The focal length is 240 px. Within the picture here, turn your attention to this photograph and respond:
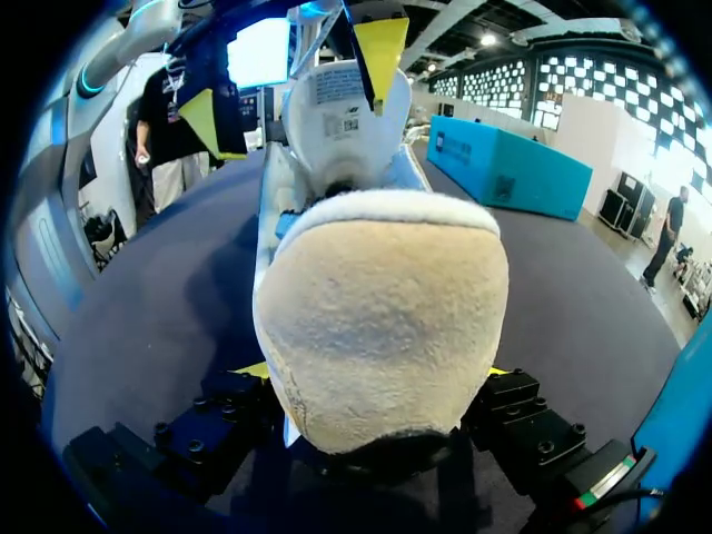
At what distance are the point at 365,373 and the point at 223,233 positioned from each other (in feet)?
0.966

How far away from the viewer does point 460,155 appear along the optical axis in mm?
422

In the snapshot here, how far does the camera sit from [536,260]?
24.5cm

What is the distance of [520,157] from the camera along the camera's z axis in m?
0.304

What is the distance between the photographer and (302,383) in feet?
0.170

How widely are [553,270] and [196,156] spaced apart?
159.9 cm

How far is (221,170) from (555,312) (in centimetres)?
79.1

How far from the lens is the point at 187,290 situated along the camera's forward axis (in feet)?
0.578

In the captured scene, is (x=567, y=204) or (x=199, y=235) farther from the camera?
(x=567, y=204)

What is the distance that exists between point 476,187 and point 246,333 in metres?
0.411

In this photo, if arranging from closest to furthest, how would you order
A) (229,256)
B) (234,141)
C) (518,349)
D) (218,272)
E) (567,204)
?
(234,141), (518,349), (218,272), (229,256), (567,204)

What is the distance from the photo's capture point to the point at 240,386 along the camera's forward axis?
0.211 feet

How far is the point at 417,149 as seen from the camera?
2.494ft

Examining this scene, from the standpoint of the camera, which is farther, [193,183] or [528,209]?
[193,183]

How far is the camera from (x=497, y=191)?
0.349 meters

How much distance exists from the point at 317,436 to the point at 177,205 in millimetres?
527

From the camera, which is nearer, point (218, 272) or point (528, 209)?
point (218, 272)

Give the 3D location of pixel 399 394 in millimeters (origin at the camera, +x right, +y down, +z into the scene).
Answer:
(7, 29, 51)

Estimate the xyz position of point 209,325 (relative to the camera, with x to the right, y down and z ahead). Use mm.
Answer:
(-129, 41, 151)

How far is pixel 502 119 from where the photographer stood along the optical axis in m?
4.815

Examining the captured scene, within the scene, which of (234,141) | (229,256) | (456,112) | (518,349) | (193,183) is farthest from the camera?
(456,112)

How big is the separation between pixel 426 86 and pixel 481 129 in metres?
7.456

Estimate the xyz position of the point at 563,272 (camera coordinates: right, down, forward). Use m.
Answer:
(0.250, -0.002, 0.230)
